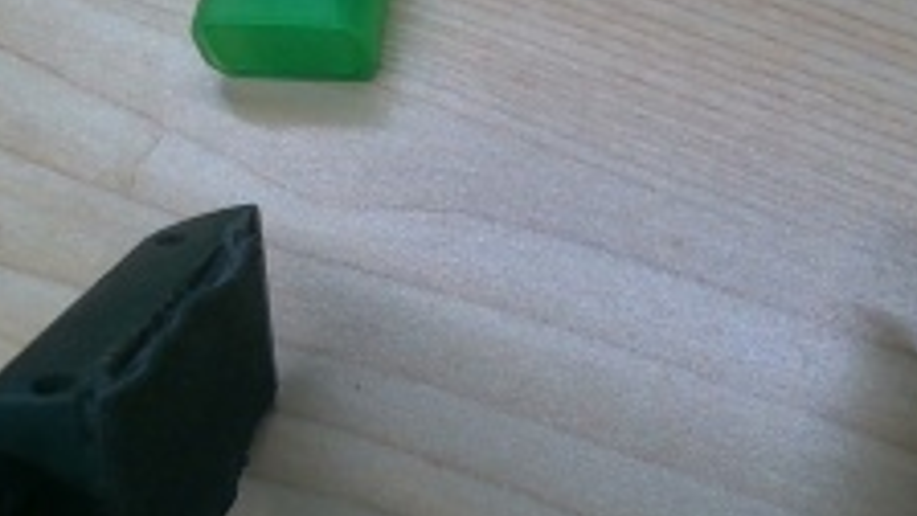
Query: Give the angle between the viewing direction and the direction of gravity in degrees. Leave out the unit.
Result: 24
